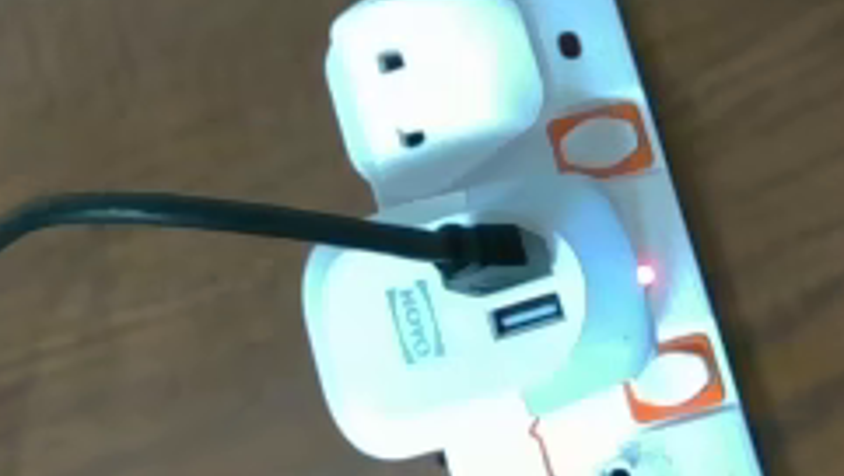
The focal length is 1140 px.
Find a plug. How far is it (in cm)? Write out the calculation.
Location: (443, 355)
Edges: (318, 356), (635, 269)
Span in pixels = √((635 - 318)² + (356 - 269)²) = 329 px
True span ≈ 6.7 cm
Distance from the camera = focal length · true span / span in pixels = 1140 · 6.7 / 329 = 23.2 cm
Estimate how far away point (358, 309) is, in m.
0.233
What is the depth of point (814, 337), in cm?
27.0
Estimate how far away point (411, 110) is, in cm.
26.3
